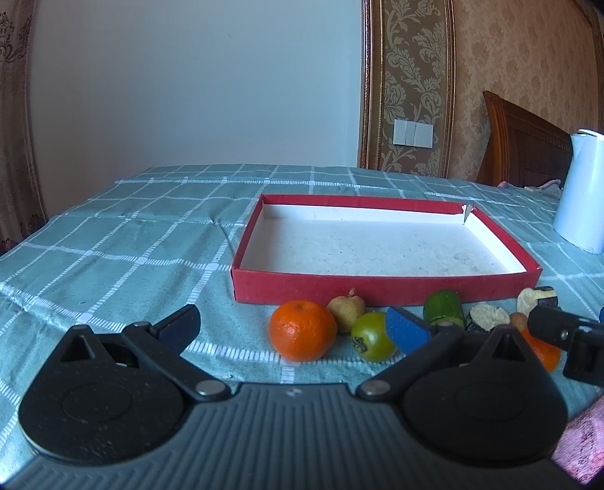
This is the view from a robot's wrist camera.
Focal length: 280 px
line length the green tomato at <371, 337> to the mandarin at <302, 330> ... 44 millimeters
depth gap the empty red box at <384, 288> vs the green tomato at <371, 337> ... 45 millimeters
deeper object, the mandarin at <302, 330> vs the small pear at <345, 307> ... the small pear
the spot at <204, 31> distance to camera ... 694 millimeters
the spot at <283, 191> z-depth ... 508 millimeters
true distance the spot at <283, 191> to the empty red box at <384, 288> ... 336 millimeters
